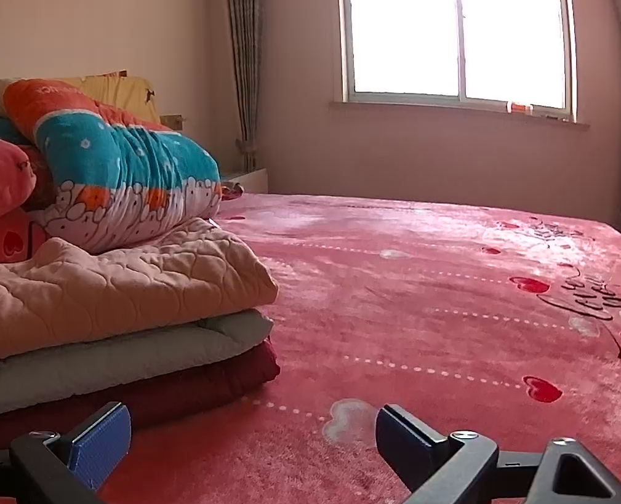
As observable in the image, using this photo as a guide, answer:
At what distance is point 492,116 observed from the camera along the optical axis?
212.2 cm

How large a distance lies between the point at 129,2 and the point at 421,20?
1.450m

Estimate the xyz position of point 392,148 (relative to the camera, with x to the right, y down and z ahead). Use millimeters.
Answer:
(433, -549, 2347)

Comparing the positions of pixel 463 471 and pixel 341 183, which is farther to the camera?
pixel 341 183

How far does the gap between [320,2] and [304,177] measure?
3.340ft

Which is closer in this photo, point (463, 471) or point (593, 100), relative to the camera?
point (463, 471)

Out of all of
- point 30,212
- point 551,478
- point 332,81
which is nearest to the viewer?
point 551,478

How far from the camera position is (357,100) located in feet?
7.744

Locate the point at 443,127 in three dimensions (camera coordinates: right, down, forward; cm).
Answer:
(67.9, -64.5, 223.0)

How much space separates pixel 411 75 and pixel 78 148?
1.879 metres

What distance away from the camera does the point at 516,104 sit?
6.706 ft

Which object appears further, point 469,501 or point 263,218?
point 263,218

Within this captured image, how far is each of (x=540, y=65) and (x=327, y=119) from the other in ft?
3.901

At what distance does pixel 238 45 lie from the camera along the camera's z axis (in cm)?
242.3

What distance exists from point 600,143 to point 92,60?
7.783 ft

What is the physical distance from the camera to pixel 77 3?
155.0 centimetres

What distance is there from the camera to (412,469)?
0.104m

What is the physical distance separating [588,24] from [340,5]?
1.309 m

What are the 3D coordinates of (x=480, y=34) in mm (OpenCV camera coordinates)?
(880, -1141, 2071)

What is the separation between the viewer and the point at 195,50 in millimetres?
2344

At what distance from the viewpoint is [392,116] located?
7.586 ft

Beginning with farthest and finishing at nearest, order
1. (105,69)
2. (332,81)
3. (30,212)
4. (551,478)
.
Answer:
(332,81) → (105,69) → (30,212) → (551,478)

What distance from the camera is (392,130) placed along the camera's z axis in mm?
2330
